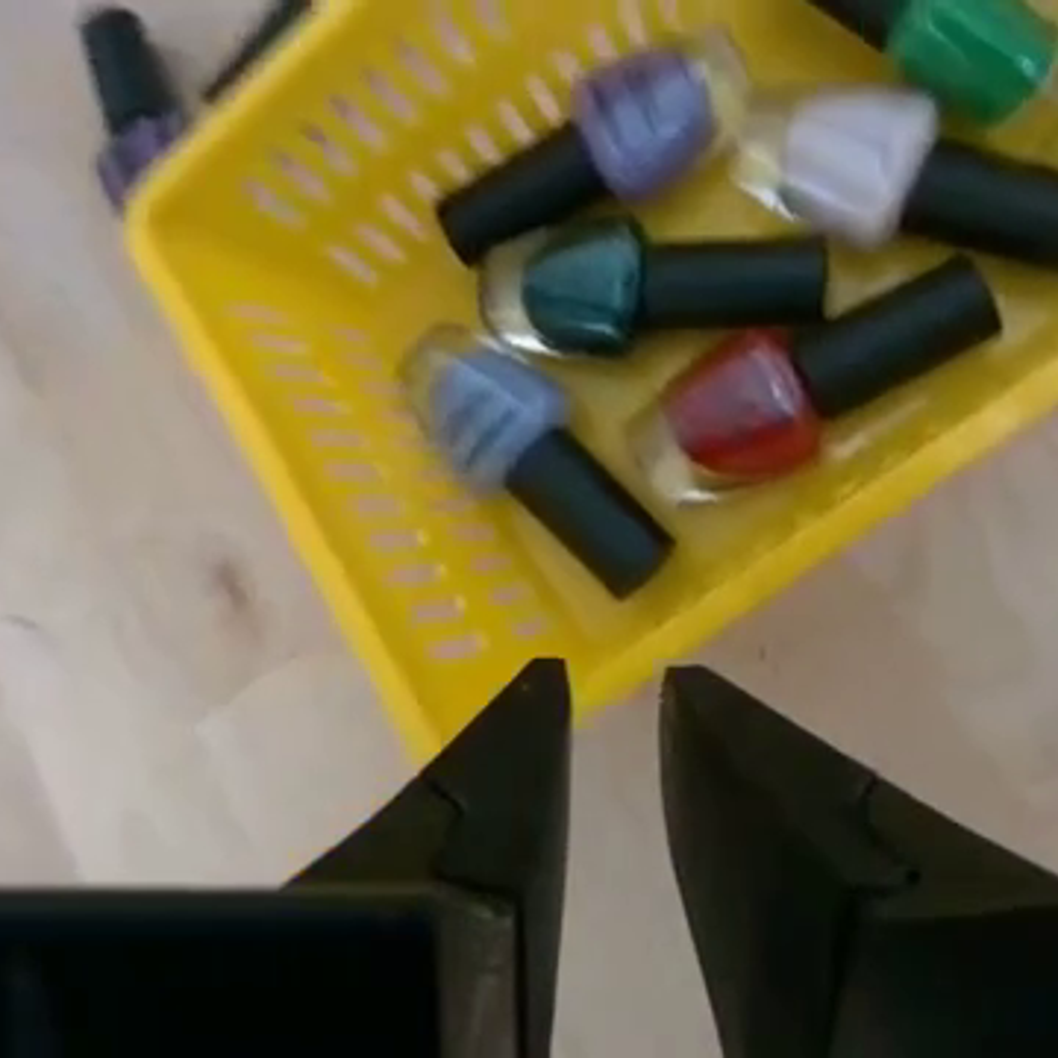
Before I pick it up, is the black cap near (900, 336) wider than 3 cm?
No.
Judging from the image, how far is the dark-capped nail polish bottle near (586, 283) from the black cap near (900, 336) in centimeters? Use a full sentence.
The dark-capped nail polish bottle near (586, 283) and the black cap near (900, 336) are 5.3 cm apart.
